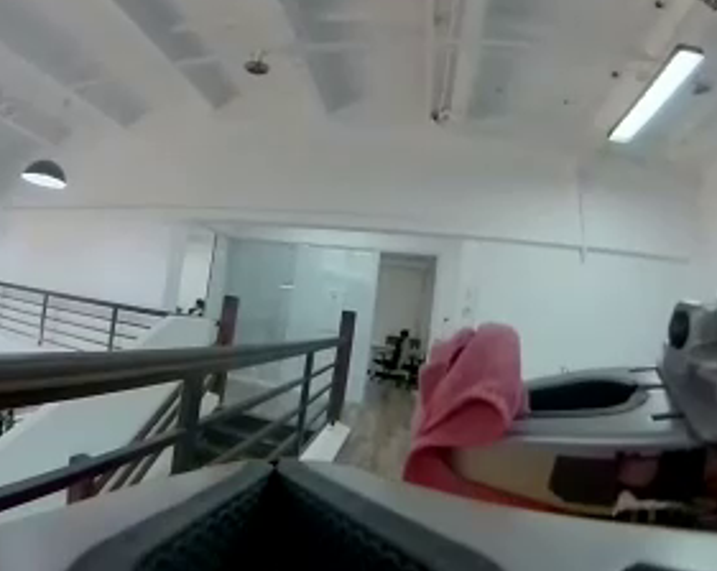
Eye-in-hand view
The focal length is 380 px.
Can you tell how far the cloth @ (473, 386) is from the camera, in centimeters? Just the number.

14.9

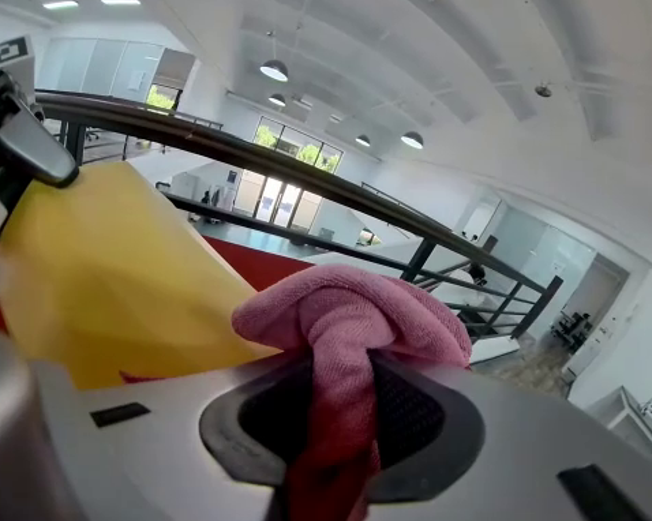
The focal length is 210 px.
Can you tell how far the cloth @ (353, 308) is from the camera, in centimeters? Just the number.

9.7

